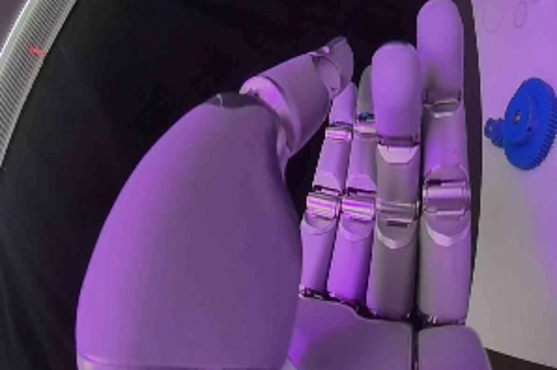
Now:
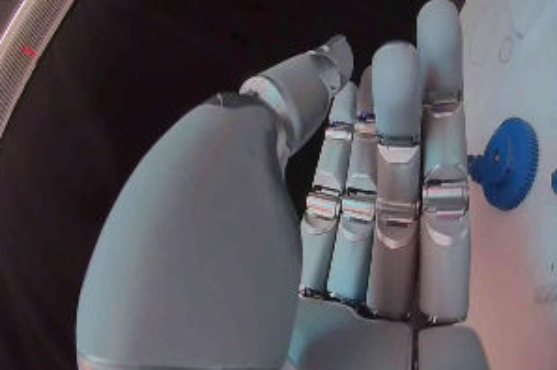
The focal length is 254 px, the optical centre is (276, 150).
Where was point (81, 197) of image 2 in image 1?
[92, 191]
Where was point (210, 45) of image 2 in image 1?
[217, 31]
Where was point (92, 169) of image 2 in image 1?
[103, 162]
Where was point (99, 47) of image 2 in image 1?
[105, 41]
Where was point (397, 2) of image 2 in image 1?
out of view
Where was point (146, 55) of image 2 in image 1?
[153, 44]
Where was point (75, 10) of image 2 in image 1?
[79, 6]
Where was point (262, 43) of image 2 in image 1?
[270, 26]
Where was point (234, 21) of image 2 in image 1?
[241, 5]
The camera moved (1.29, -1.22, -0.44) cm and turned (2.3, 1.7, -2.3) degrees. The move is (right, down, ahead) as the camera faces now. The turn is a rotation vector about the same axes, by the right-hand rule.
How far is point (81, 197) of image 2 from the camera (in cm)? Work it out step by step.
Match in image 1: (92, 191)
Lens distortion: too large to triangulate
Depth by eye ≈ 65.8 cm
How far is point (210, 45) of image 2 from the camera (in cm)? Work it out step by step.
Match in image 1: (217, 31)
Lens distortion: too large to triangulate
Depth by eye ≈ 73.9 cm
